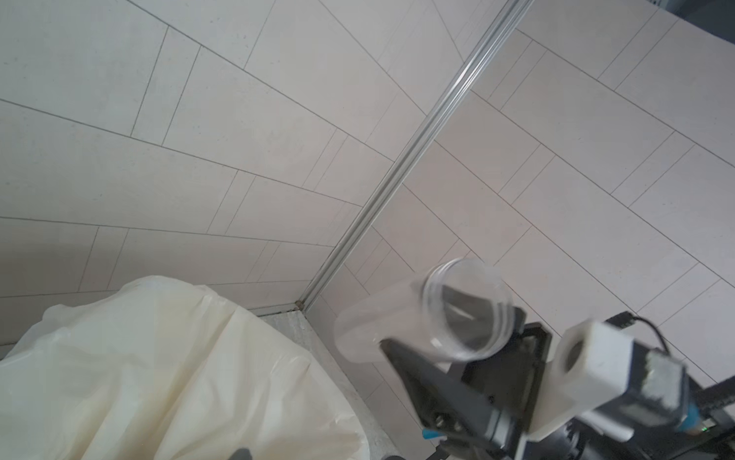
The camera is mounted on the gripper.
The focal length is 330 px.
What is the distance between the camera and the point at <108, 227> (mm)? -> 463
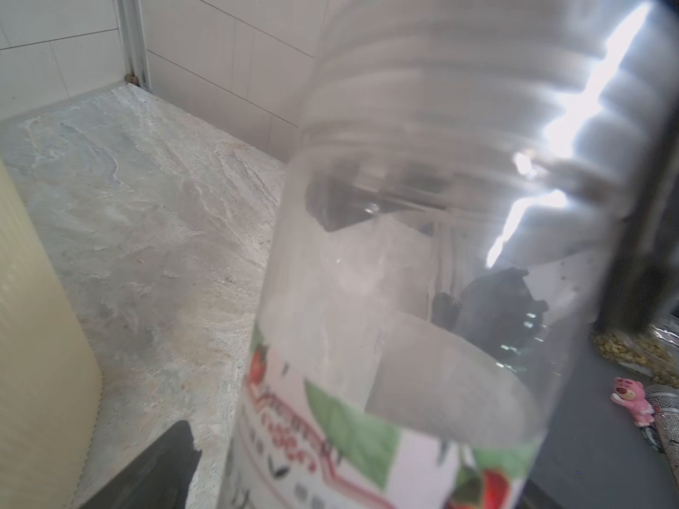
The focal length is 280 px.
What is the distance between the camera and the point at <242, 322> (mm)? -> 350
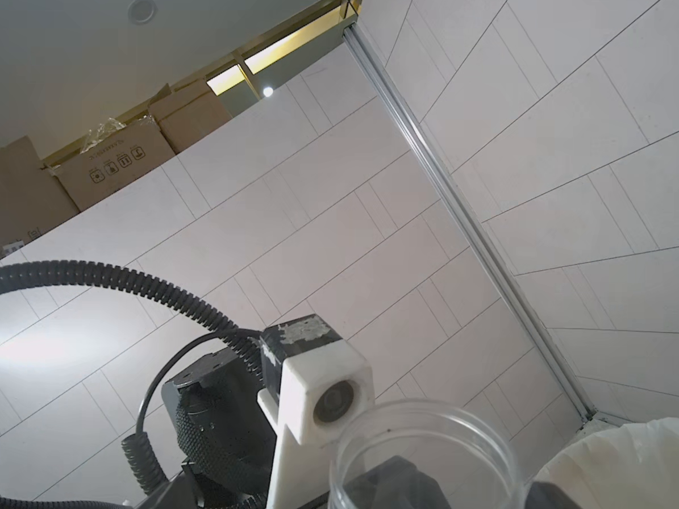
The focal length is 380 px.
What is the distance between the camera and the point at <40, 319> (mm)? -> 755
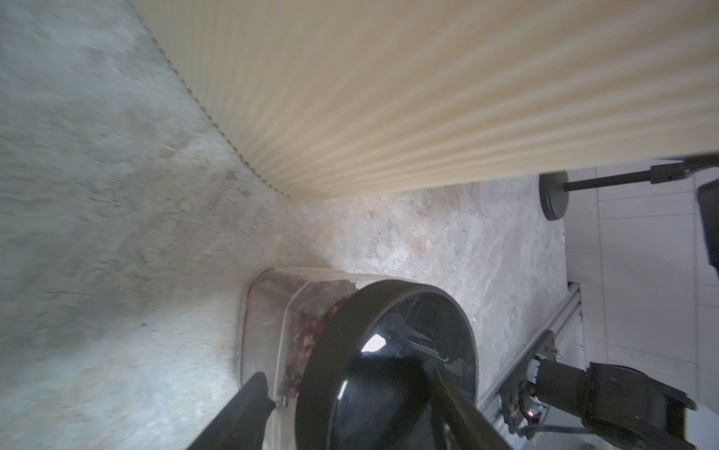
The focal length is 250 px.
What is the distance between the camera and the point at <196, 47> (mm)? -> 107
